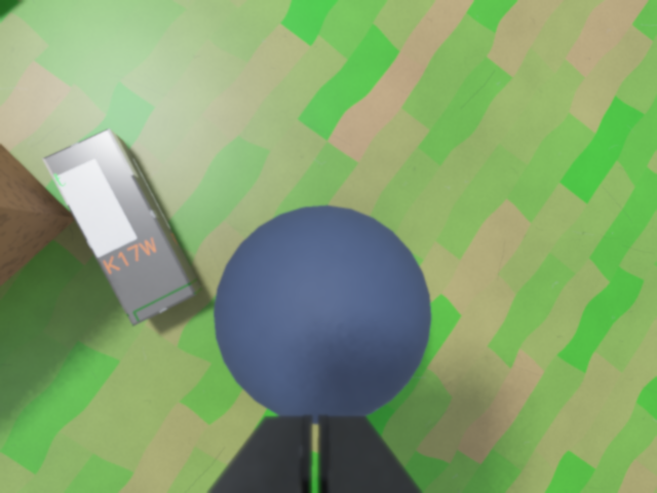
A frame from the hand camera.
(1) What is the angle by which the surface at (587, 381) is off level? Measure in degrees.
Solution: 0
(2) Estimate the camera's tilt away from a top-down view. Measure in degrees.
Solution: 9
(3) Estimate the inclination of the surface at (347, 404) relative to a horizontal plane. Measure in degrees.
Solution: 38
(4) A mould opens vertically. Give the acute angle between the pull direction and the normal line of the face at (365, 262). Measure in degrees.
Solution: 36
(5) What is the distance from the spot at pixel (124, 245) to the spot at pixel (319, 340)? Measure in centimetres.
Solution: 7.6
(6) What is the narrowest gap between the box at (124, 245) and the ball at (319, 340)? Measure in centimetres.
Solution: 0.9
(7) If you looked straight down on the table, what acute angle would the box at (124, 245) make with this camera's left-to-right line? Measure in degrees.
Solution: 63
